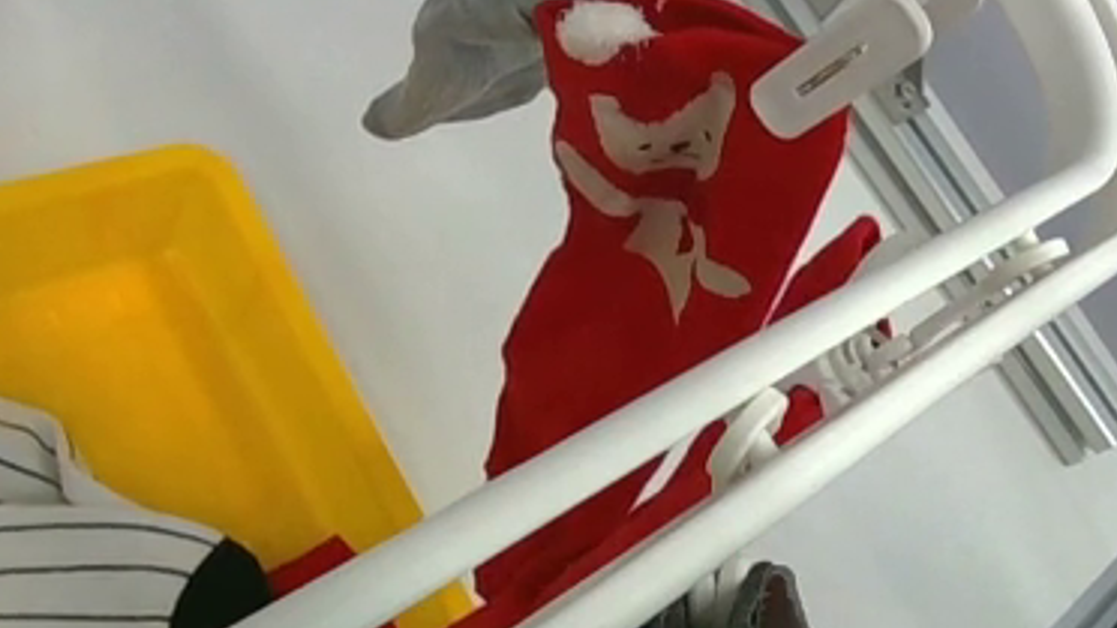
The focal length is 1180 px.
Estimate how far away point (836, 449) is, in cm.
13.1
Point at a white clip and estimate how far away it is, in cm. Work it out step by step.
Pixel: (878, 37)
Edge pixels: (845, 10), (889, 77)
Size in the image = √((889 - 845)² + (77 - 10)²) = 80 px
True size ≈ 1.5 cm
Distance = focal length × true size / size in the image = 1180 × 1.5 / 80 = 22.1 cm
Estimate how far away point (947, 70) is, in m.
0.851
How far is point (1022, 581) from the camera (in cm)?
69.4
